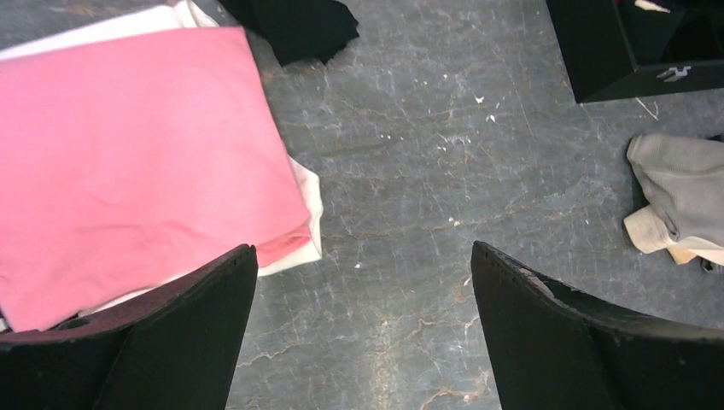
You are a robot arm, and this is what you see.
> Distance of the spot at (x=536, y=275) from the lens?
It's roughly 0.106 m from the lens.
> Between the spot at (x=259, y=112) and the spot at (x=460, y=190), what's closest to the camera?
That's the spot at (x=259, y=112).
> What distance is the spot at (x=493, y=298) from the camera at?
About 0.121 m from the camera.
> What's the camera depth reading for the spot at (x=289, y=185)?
Roughly 0.304 m from the viewpoint.
